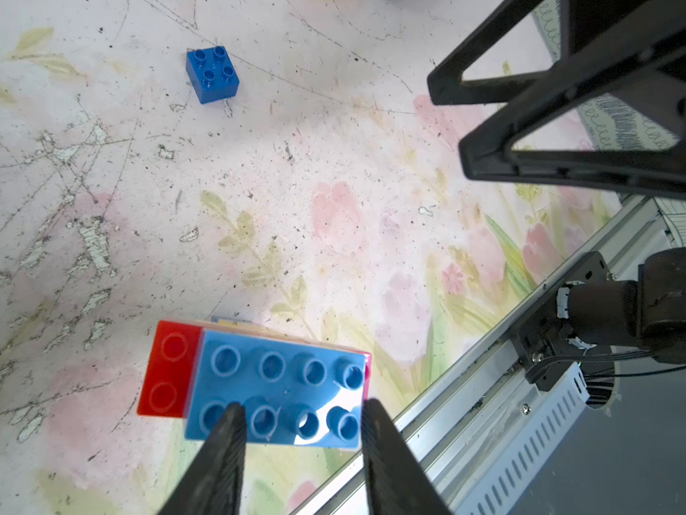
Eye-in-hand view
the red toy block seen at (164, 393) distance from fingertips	2 in.
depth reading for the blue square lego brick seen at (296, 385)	4 in.
